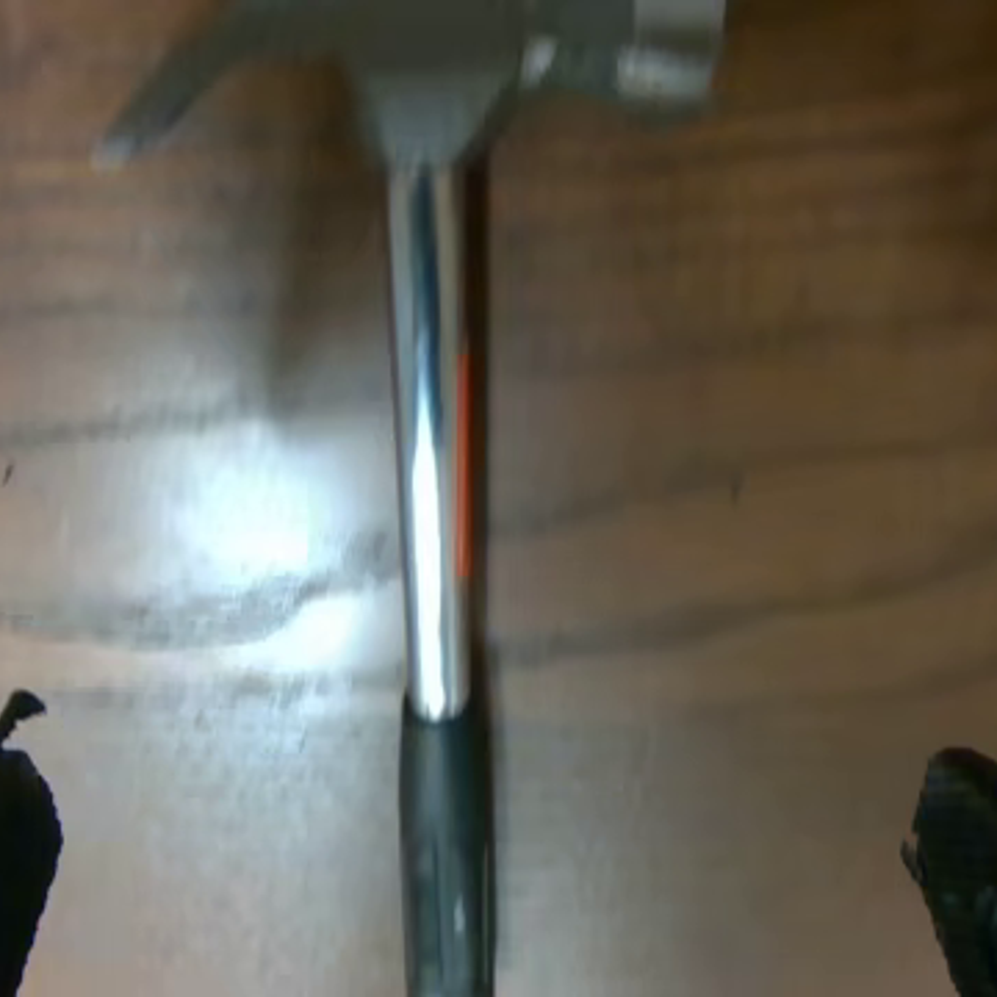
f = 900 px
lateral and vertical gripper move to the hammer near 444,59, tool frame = 0.3 centimeters to the left / 7.3 centimeters up
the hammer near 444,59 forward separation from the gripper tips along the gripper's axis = 3.0 centimeters
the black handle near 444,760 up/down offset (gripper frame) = 2.7 centimeters down
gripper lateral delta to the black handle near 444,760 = 0.5 centimeters to the left
